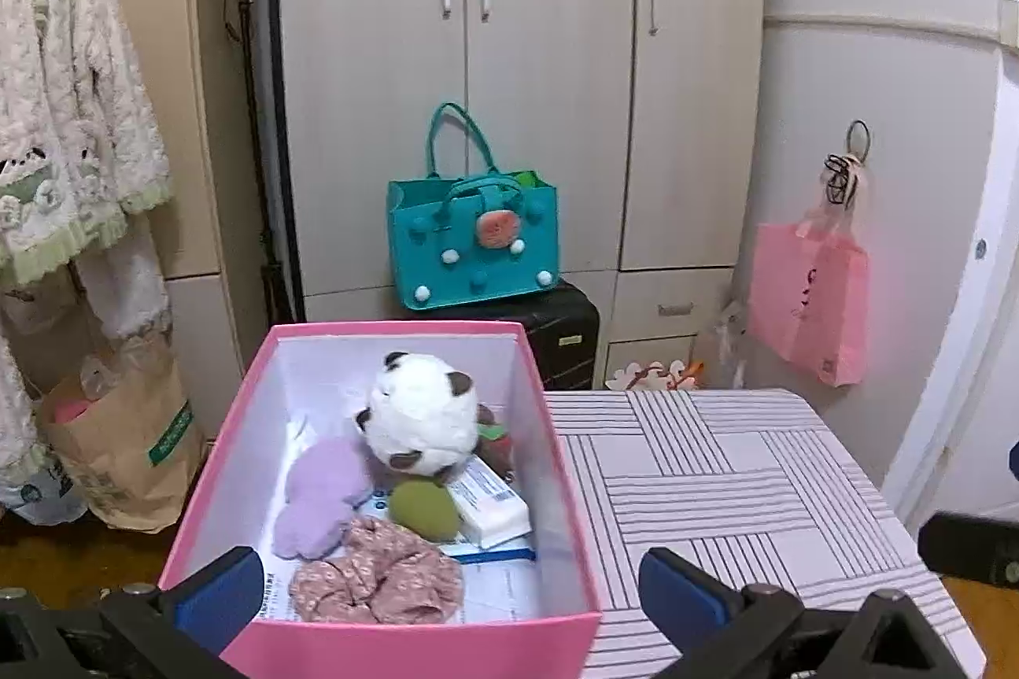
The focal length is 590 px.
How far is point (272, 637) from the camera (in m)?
0.239
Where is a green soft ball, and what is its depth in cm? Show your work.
Position in the image: (424, 511)
Edge pixels: (392, 488), (459, 525)
Apparent size = sqrt((459 - 392)^2 + (525 - 488)^2) = 77 px
Real size: about 5.2 cm
Distance from the camera = focal length * real size / apparent size = 590 * 5.2 / 77 = 39.8 cm
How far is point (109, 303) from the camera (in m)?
1.061
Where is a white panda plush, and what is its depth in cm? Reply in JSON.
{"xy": [420, 418], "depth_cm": 36.6}
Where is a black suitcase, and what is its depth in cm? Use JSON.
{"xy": [566, 332], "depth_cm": 107.2}
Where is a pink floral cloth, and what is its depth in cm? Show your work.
Position in the image: (377, 584)
Edge pixels: (299, 569), (461, 573)
Apparent size = sqrt((461 - 299)^2 + (573 - 569)^2) = 162 px
Real size: about 10.3 cm
Distance from the camera = focal length * real size / apparent size = 590 * 10.3 / 162 = 37.5 cm
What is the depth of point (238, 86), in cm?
112.0
